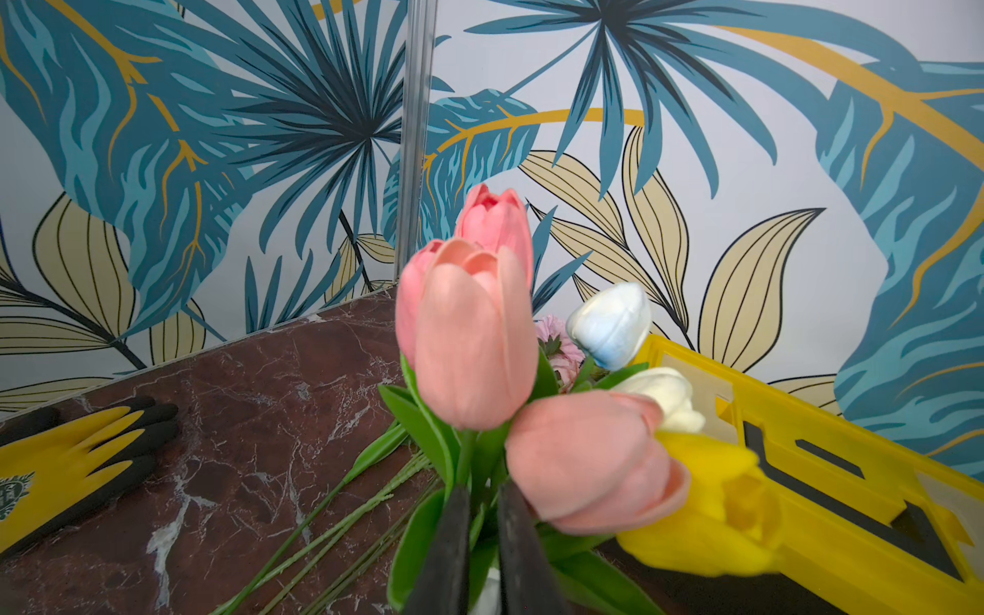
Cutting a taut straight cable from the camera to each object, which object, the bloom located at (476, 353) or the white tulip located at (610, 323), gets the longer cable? the white tulip
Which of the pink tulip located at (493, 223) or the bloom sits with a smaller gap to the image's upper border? the pink tulip
